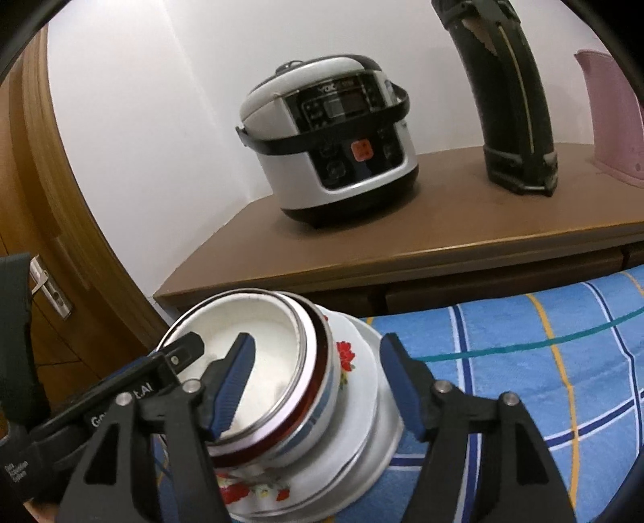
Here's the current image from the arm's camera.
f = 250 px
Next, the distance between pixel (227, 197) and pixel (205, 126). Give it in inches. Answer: I'd say 8.2in.
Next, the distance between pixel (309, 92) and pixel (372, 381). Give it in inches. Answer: I'd say 10.1in.
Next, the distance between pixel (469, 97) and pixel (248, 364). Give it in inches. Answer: I'd say 24.3in.
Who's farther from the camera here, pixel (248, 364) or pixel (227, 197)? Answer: Pixel (227, 197), by depth.
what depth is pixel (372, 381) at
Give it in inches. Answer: It's 5.2in away.
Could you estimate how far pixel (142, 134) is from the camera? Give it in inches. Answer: Looks like 13.7in.
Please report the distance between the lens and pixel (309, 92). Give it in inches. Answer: The camera is 7.8in from pixel (309, 92).
